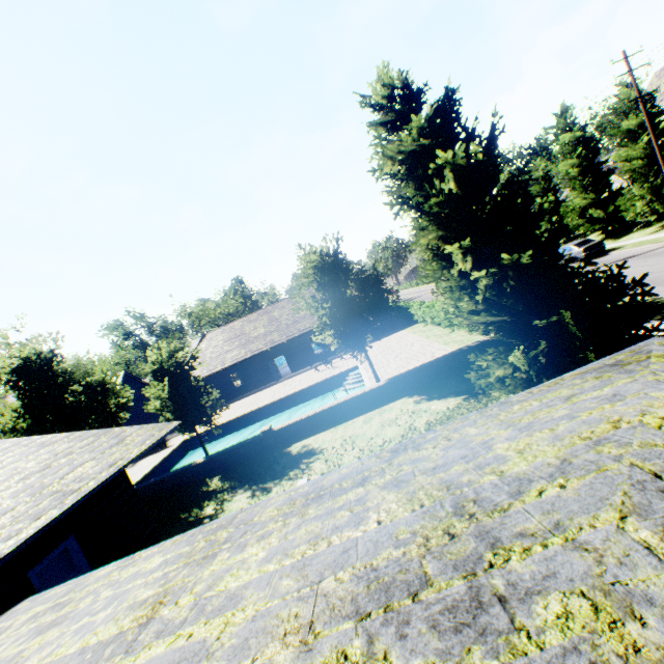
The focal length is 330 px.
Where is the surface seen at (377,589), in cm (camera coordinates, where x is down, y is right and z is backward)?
(123, 22, -159)

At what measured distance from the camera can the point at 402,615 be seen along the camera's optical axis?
54.0 inches

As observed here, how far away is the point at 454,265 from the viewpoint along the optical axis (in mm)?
8719

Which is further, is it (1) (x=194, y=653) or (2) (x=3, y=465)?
(2) (x=3, y=465)

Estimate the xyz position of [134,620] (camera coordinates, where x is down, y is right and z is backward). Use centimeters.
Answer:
(202, -138, -232)

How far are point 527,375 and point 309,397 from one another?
59.5 feet

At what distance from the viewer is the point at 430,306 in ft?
83.6

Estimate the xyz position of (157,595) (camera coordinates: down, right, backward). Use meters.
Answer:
(2.05, -1.36, -2.58)

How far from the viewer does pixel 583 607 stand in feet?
3.57

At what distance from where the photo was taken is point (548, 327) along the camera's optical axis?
831cm

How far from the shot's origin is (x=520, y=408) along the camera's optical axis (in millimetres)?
3307

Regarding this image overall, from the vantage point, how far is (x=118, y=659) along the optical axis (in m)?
1.93

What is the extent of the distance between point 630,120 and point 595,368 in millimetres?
31380

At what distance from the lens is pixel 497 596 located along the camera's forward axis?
127 cm

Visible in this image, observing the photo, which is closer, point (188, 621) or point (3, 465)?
point (188, 621)

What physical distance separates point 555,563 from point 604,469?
753 mm

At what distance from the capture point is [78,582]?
384 centimetres

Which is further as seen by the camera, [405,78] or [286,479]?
[286,479]

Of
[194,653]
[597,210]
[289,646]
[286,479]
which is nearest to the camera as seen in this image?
[289,646]

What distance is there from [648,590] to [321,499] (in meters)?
2.47

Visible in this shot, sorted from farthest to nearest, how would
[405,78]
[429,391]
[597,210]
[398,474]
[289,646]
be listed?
[597,210] > [429,391] > [405,78] > [398,474] > [289,646]

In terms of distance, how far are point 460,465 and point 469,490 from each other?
449 mm

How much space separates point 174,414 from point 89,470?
8.10 metres
